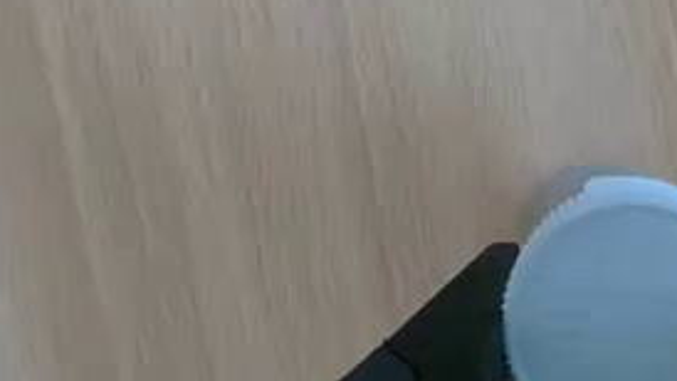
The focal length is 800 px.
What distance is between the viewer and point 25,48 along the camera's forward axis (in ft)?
0.457

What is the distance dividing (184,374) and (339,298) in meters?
0.028

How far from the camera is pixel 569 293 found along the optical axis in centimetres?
8.1

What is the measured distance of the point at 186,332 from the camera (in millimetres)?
143

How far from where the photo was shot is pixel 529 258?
82 mm

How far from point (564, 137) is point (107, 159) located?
7.5 cm

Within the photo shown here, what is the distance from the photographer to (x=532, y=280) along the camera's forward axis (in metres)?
0.082

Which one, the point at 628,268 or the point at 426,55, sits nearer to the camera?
the point at 628,268

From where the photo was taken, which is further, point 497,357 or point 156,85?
point 156,85

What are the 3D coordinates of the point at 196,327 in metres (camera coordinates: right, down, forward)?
(-0.022, 0.022, 0.143)

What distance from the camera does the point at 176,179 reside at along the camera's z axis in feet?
0.460

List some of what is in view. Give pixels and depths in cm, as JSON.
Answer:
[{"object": "white-capped bottle", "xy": [628, 312], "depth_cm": 8.0}]

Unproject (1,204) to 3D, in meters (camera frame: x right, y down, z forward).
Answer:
(-0.052, 0.002, 0.142)

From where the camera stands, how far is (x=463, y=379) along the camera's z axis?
71 mm

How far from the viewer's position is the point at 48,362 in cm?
14.5

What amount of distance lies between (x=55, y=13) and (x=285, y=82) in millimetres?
37

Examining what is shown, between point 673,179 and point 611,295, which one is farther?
point 673,179

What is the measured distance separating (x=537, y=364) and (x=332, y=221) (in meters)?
0.062
